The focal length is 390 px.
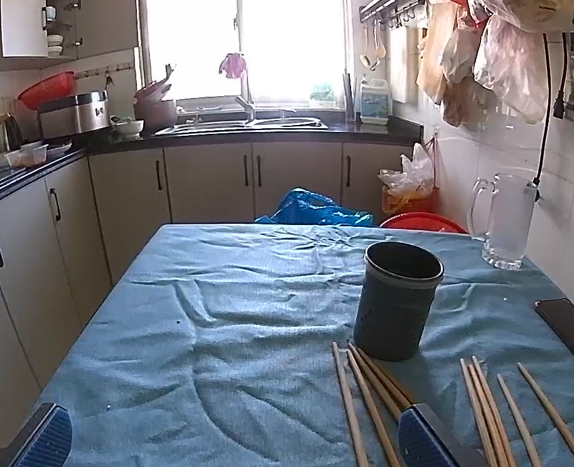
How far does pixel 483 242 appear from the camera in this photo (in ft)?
2.319

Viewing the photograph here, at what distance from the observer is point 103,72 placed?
188.2 centimetres

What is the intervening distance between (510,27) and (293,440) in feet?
3.016

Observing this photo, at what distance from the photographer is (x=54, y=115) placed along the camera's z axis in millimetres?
1429

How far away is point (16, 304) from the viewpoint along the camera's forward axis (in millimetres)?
991

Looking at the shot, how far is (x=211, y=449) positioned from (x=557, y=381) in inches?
15.15

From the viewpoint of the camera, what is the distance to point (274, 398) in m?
0.325

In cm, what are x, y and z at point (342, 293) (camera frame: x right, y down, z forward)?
(7.4, 7.8, 50.4)

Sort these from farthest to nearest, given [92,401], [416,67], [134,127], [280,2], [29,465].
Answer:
[280,2] > [134,127] > [416,67] > [92,401] > [29,465]

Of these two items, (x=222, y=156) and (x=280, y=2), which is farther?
(x=280, y=2)

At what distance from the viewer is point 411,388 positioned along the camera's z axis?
342 mm

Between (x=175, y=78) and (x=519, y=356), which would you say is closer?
(x=519, y=356)

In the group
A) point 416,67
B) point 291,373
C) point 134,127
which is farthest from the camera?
point 134,127

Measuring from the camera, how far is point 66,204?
1354 mm

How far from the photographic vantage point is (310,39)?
1.977 metres

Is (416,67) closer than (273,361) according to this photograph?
No

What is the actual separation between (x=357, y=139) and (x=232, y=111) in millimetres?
780

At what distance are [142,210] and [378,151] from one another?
3.451 feet

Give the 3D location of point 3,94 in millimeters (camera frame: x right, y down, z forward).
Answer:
(-1398, -789, 1502)

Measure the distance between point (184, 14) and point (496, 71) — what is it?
1.785 m

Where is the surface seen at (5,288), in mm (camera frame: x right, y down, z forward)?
(-854, 138, 943)

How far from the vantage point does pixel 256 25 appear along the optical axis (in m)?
1.939

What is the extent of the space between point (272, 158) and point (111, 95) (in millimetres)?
1083
